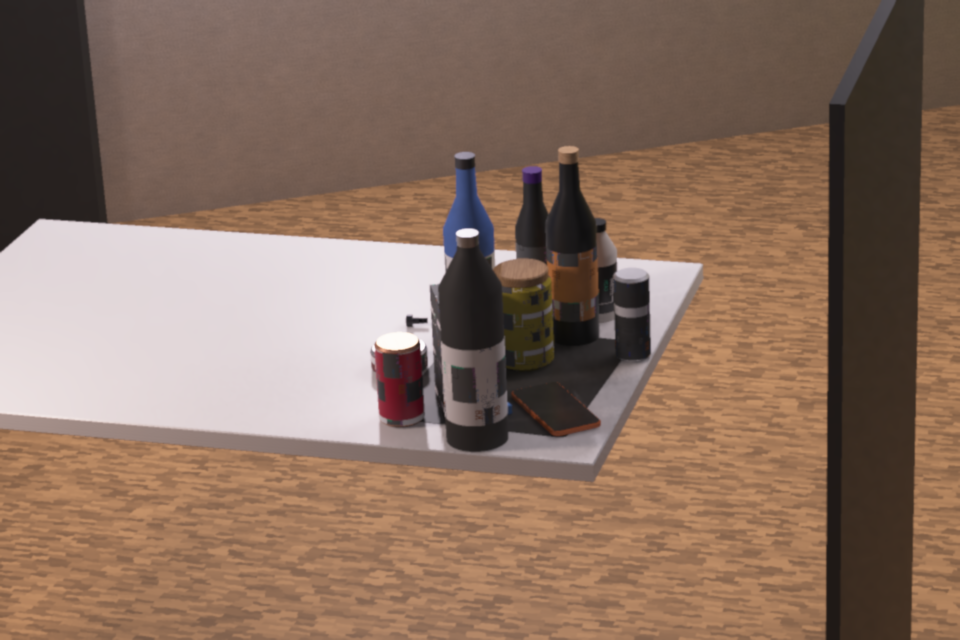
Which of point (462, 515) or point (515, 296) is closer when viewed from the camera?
point (515, 296)

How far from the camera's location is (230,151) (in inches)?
269.02

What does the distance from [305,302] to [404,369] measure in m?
0.51

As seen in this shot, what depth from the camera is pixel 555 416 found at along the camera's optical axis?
3918 millimetres

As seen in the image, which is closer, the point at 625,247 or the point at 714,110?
the point at 625,247

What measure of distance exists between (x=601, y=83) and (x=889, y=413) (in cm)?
302.0

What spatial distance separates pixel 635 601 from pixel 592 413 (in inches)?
44.19

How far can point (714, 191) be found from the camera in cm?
683.7

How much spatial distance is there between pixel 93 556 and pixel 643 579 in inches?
41.19

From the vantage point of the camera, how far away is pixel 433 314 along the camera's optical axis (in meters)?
3.93

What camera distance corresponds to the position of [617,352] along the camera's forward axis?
4101mm

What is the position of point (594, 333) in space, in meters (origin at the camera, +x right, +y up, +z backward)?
(0.173, -0.020, -4.167)

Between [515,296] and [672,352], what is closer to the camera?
[515,296]

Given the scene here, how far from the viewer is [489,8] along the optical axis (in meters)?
6.88

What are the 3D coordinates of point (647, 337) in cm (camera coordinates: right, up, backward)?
(24.8, -2.6, -408.6)

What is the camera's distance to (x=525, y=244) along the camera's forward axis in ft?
13.87

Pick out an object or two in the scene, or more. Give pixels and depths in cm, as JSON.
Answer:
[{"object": "can", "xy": [632, 314], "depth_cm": 406.0}, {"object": "bottle", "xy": [473, 350], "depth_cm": 378.2}]

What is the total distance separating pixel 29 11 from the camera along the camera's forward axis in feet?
20.71
